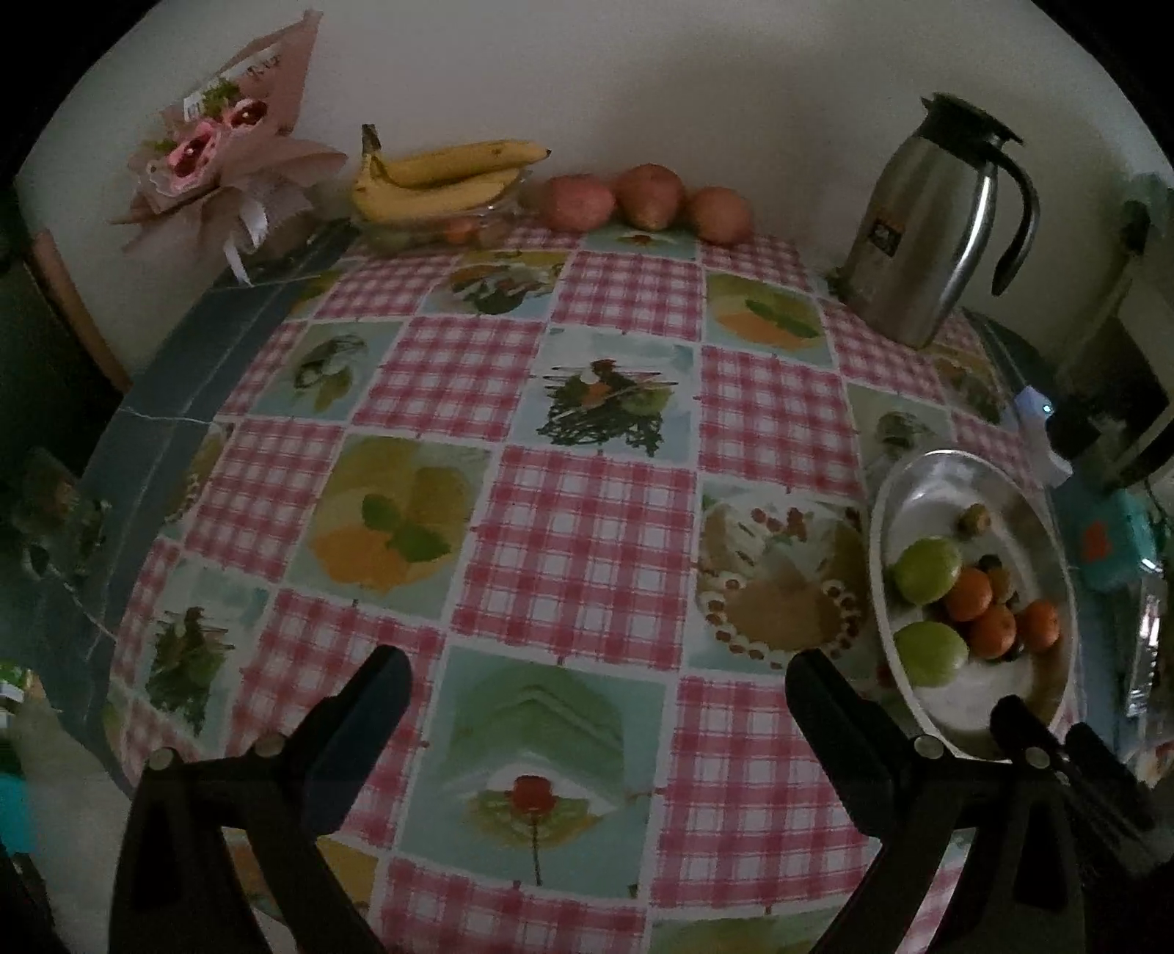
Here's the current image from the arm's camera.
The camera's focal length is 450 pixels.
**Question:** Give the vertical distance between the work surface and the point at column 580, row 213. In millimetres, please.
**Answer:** 28 millimetres

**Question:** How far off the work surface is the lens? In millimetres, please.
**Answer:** 231 millimetres

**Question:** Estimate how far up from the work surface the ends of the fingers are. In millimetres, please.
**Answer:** 100 millimetres

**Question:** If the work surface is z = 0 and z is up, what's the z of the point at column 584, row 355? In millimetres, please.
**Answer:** 0 millimetres

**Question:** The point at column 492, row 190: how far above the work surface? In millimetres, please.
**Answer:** 58 millimetres

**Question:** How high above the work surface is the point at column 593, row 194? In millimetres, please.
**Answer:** 45 millimetres

